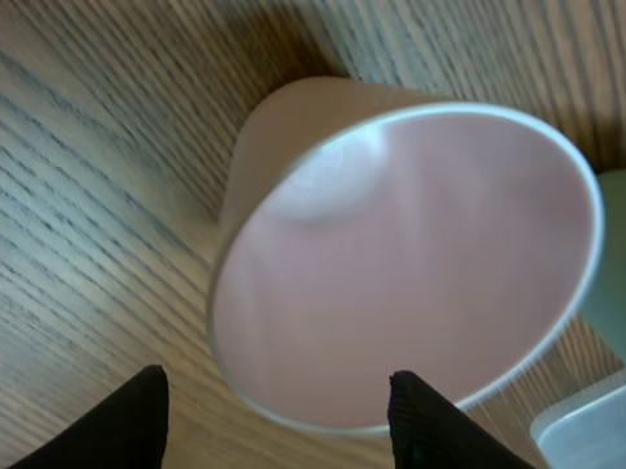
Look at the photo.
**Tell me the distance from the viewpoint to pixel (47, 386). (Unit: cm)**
17.9 cm

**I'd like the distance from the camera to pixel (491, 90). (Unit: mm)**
156 mm

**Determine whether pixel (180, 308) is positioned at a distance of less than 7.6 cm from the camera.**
no

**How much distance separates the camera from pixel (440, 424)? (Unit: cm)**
7.0 cm

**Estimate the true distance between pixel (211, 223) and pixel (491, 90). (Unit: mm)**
112 mm

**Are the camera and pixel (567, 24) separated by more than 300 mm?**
no

